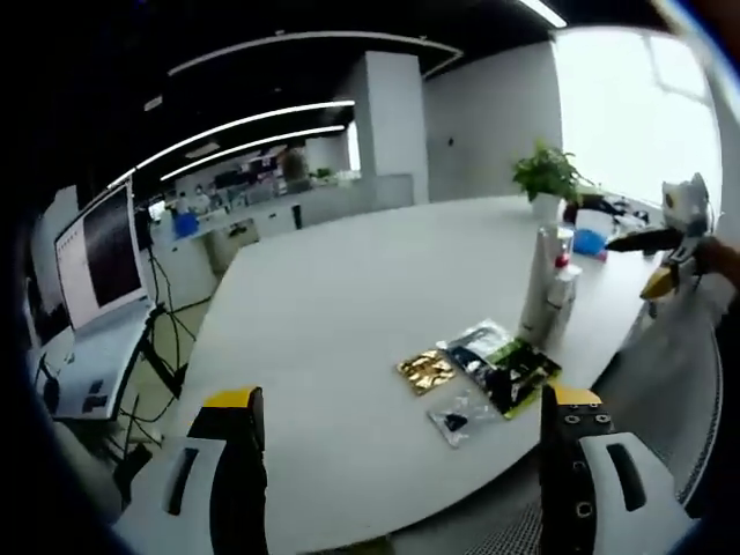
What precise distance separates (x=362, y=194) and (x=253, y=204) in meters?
2.580

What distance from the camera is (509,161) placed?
2.184 metres

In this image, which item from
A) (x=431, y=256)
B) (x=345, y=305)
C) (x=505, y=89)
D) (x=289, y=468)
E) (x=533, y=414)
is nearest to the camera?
(x=289, y=468)

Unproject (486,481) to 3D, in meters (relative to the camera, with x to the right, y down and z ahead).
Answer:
(0.089, 0.193, 0.168)

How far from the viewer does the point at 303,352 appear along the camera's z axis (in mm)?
365

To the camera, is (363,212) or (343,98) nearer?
(363,212)

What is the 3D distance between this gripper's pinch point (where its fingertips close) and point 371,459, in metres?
0.157

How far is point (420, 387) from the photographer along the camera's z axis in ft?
0.952

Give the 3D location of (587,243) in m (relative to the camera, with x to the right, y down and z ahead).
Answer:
(0.586, -0.123, 0.565)

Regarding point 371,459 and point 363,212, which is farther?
point 363,212

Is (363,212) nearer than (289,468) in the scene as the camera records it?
No

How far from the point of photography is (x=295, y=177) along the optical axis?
11.426ft

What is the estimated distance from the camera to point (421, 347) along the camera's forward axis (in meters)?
0.356

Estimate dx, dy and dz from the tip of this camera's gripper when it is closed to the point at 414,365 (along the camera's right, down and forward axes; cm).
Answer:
(3.0, 6.3, 20.1)

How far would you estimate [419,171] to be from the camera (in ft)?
9.006

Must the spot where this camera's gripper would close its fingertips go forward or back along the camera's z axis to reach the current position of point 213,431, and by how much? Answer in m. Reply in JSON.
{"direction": "back", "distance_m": 0.066}

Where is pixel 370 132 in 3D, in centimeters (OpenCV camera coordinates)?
(-26.6, -169.2, 235.3)

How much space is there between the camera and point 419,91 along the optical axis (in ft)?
7.268

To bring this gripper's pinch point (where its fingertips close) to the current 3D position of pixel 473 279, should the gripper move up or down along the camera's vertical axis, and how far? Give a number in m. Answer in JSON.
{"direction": "up", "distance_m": 0.061}

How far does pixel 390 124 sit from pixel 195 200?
4429 millimetres

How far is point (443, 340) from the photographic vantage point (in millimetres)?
365

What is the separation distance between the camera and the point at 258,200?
2.989 m

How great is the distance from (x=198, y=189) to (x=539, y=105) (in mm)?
5932

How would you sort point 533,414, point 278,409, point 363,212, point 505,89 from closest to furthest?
point 533,414
point 278,409
point 363,212
point 505,89

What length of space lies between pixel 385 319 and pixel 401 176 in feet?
6.008

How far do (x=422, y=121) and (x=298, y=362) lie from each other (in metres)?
2.961

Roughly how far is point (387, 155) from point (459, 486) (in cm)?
285.5
